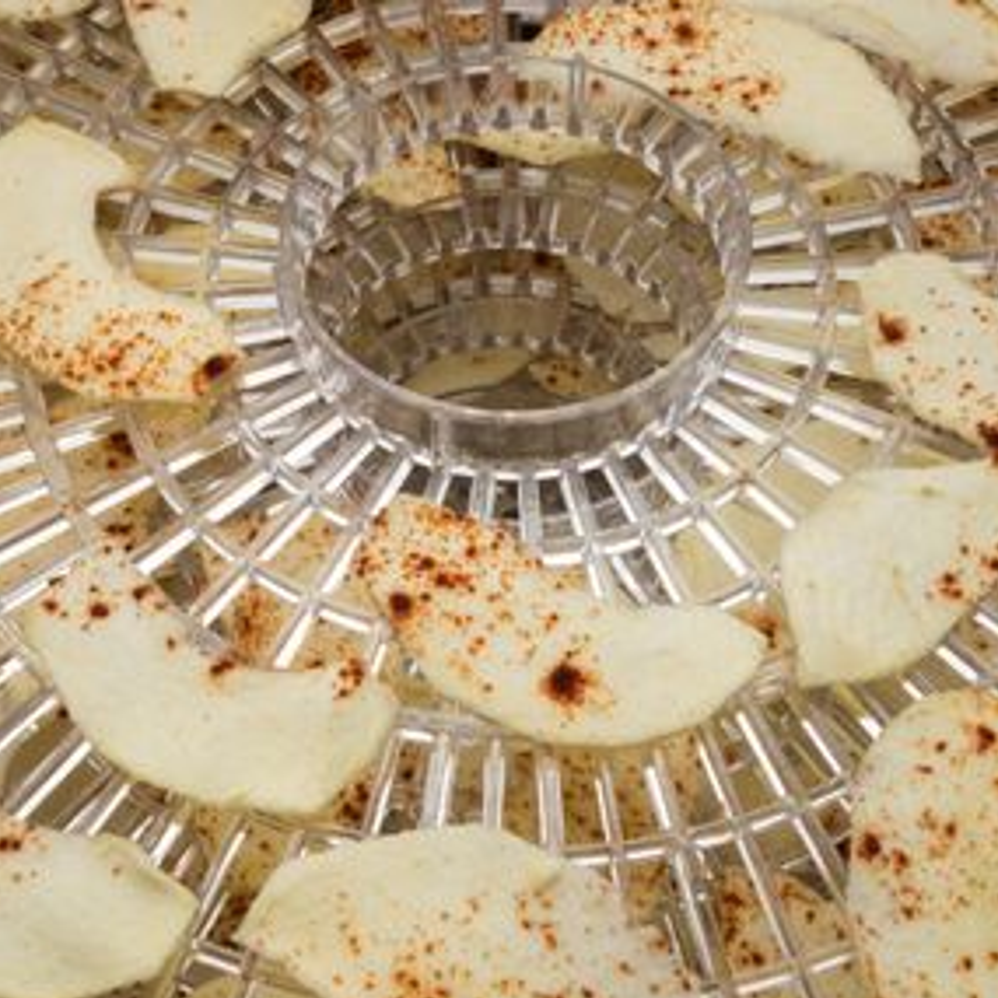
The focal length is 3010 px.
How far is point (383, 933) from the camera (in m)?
0.365
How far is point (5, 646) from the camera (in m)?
0.399
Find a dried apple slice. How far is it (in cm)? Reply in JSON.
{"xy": [978, 947], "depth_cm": 36.8}
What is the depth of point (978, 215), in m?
0.431
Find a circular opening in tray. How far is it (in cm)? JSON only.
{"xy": [513, 260], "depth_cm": 47.1}
